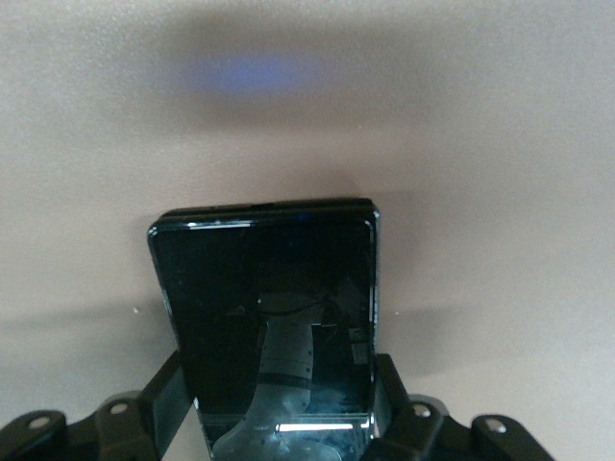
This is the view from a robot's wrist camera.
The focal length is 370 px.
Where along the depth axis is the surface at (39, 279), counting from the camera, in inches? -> 5.0 inches
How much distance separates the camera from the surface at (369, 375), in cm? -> 13.7 centimeters
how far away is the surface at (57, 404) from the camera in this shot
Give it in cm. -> 15.5 centimeters
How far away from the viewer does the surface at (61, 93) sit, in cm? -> 10.1 centimeters
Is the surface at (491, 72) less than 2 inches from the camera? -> no
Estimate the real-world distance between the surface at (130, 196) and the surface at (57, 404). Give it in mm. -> 106 millimeters
